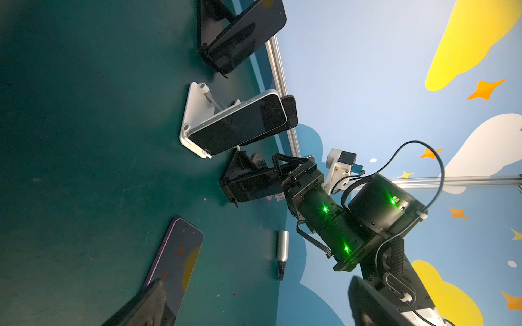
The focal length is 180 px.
Estimate the left/right move needed to align the gripper with the white folding stand located at (202, 104). In centimetres, please. A rough figure will do. Answer in JSON. Count left as positive.
=> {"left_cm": 9}
Sideways and up-down adjustment to point the claw at the phone located at (252, 118) (centimetres)? A rough figure will do. Answer in JSON. Positive means left and up.
=> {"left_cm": 0, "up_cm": 4}
What's the approach-axis offset to the white folding stand located at (202, 104) from the fingertips (centimetres)? A rough figure will do. Answer in JSON.
=> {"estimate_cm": 27}
vertical offset, wrist-cam image, gripper line to the white folding stand located at (202, 104)
In centimetres, please. A rough figure will do. Answer in JSON. Use signs: + is up.
=> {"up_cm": 6}
What is the projected distance from the fingertips to the phone located at (252, 118) along the approach direction (centimetres)? A rough figure will do. Answer in JSON.
=> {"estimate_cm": 22}
